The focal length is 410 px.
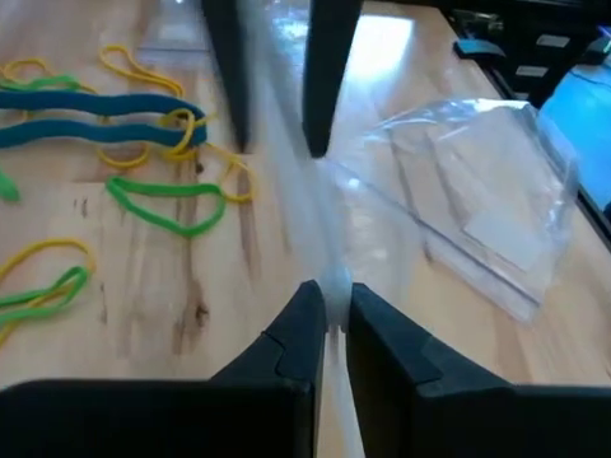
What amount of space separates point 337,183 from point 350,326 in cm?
20.5

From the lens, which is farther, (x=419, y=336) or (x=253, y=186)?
(x=253, y=186)

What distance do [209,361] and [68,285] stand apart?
83 mm

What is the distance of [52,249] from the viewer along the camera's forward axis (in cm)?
21.8

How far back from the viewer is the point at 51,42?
1.090 feet

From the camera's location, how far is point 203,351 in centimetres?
19.8

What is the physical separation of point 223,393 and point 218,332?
17.9 cm

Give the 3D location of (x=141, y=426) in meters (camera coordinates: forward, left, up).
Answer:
(0.036, 0.014, -0.018)

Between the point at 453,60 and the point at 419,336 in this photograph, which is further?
the point at 453,60

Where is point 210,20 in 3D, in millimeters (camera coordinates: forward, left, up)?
(85, 20, 43)

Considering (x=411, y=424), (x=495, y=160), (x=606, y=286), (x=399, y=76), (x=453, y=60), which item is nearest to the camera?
(x=411, y=424)

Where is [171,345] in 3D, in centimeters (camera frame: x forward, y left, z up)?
(19.7, 6.5, -5.6)

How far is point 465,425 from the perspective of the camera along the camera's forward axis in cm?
4.1

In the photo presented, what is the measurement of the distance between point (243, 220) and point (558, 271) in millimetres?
207

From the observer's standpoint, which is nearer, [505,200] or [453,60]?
[505,200]

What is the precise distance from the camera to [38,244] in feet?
0.708

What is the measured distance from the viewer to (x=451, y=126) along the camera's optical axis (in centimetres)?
34.2

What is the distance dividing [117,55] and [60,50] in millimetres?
44

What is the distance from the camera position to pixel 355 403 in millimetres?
90

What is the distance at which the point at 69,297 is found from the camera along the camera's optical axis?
7.90 inches

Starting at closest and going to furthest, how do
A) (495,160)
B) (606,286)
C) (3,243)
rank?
(3,243), (606,286), (495,160)

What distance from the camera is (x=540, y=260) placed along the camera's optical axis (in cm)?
27.2

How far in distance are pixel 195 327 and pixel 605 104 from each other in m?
2.099
